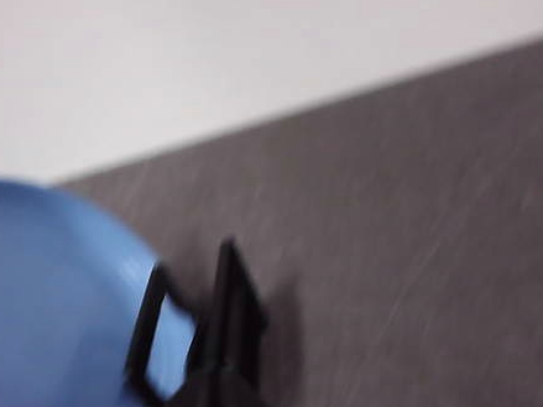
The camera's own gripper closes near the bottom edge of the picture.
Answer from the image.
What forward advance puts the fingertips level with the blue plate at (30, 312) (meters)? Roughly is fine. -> About 0.21 meters
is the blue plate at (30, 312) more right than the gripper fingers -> No
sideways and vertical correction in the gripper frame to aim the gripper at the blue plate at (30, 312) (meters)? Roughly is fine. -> 0.11 meters left, then 0.09 meters down
